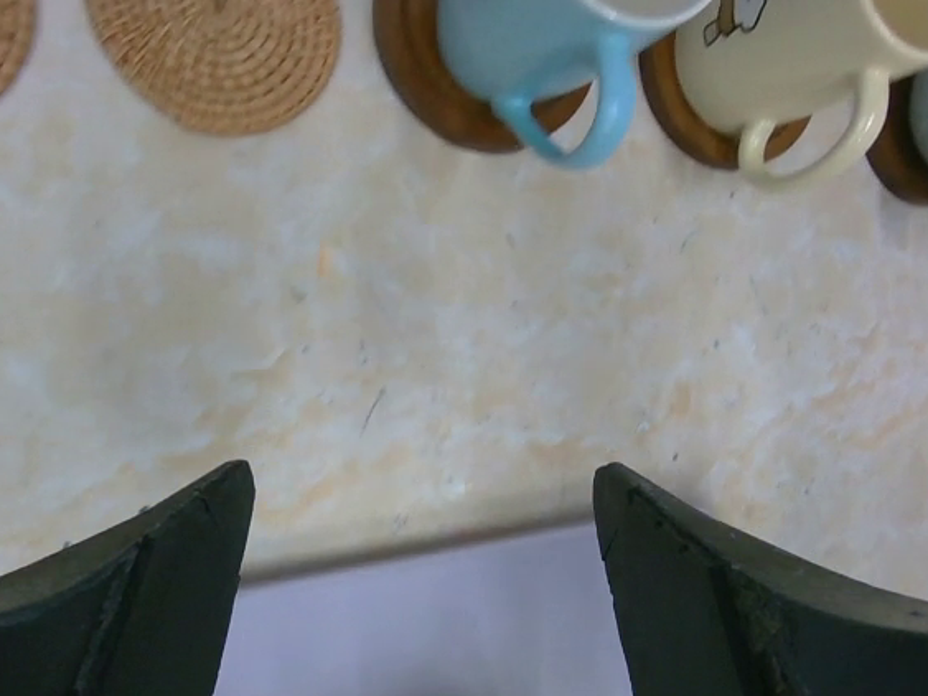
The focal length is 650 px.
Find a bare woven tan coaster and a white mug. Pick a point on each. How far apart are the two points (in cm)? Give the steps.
Bare woven tan coaster: at (231, 66), depth ≈ 26.2 cm
White mug: at (762, 65), depth ≈ 28.3 cm
Difference in the image plane ≈ 23.0 cm
Depth difference = 28.3 − 26.2 = 2.1 cm
Total distance = √(difference in the image plane² + depth difference²) = √(23.0² + 2.1²) = 23.1 cm
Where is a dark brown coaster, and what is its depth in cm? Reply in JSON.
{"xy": [900, 169], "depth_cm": 36.9}
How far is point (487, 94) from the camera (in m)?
0.275
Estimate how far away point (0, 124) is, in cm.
24.3
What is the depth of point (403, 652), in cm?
30.1
